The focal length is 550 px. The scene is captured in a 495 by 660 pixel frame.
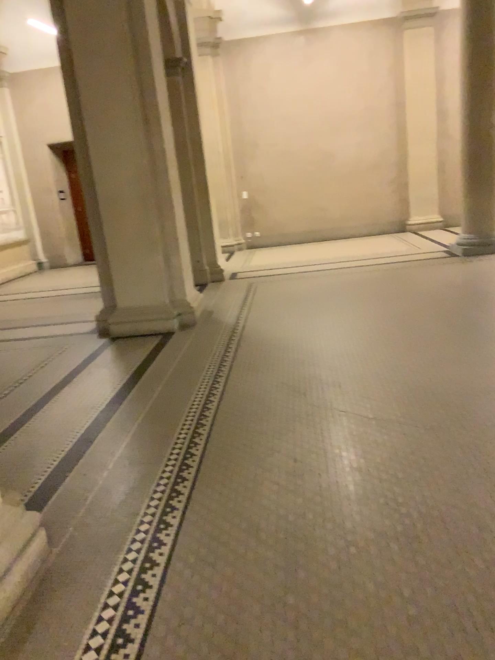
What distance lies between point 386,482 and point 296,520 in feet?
1.59

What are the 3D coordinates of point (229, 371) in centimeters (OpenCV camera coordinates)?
(-13, 37, 423)

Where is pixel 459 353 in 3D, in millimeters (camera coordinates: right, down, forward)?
(1573, 225, 4059)

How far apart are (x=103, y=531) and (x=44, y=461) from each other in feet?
2.82

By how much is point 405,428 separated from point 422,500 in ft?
2.28

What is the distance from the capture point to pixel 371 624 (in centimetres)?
174

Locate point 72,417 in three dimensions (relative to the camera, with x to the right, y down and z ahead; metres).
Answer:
(-1.16, 0.63, 3.67)

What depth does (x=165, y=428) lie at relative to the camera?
11.1ft

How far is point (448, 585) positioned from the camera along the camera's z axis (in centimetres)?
186

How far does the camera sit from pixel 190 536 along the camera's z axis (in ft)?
7.54

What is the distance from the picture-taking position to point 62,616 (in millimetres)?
1922

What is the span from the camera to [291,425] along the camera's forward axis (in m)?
3.21

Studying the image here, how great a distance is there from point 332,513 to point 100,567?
3.17 ft

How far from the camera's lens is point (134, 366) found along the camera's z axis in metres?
4.60

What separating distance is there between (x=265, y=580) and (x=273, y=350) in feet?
8.86

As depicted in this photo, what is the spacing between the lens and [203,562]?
212 cm

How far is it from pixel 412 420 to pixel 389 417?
0.13 meters

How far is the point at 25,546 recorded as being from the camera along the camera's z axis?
2070 millimetres
